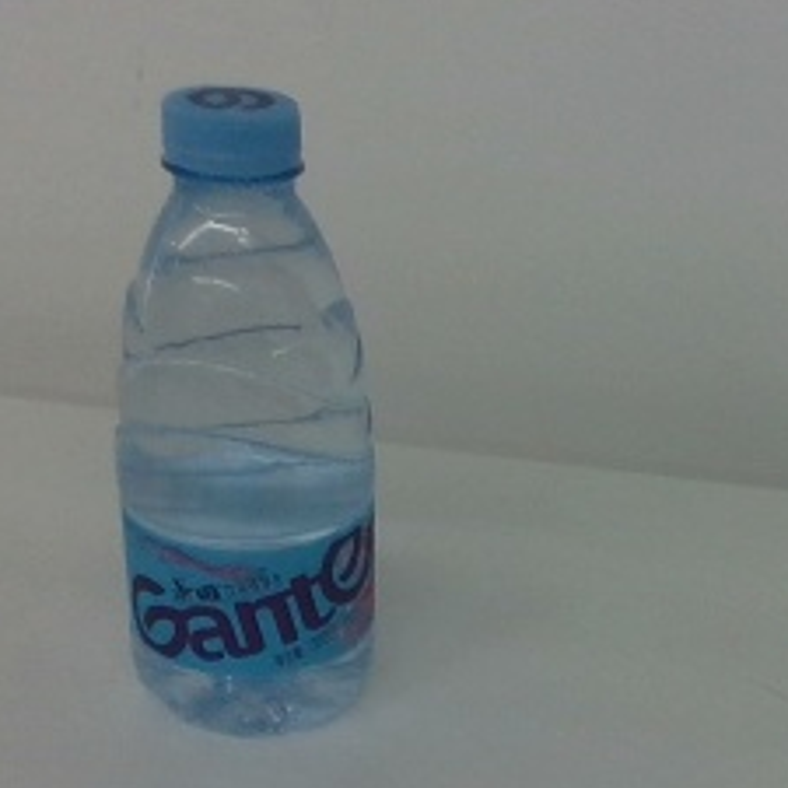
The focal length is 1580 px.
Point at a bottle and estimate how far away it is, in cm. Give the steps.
Location: (243, 439)
Opposite edges: (120, 411), (369, 411)
Span in pixels = 369 - 120 = 249 px
Actual span: about 6.1 cm
Depth = focal length * actual span / span in pixels = 1580 * 6.1 / 249 = 38.7 cm
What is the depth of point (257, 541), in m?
0.393
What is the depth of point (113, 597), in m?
0.494
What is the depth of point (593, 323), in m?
0.630
